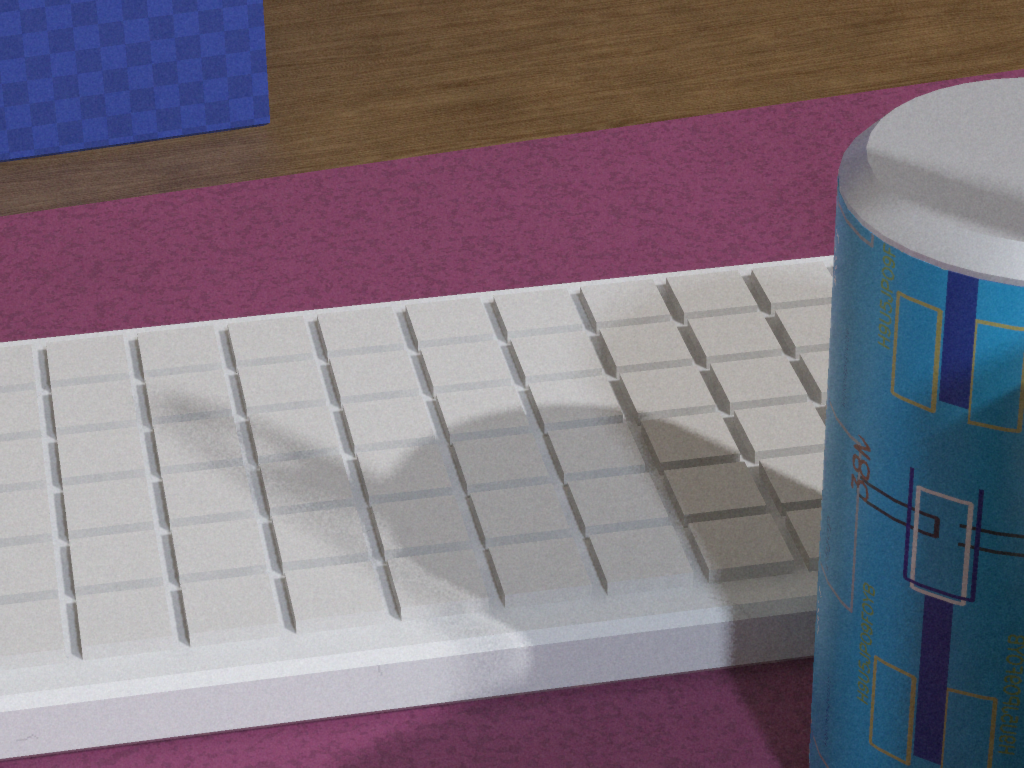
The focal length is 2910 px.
**Please verify whether the lens is less than 30 cm from the surface at [130, 703]. Reply YES or NO.**
NO

**If I'm looking through this camera, how far away is the surface at [60, 438] in centimeters? Roughly is fine.**
Approx. 57 cm

**Find the distance between the surface at [788, 531] and the camera. (in centimeters) Roughly is fine.**
Approx. 55 cm

**Is distance camera to the surface at [809, 421] smaller than 100 cm? Reply YES or NO.**
YES

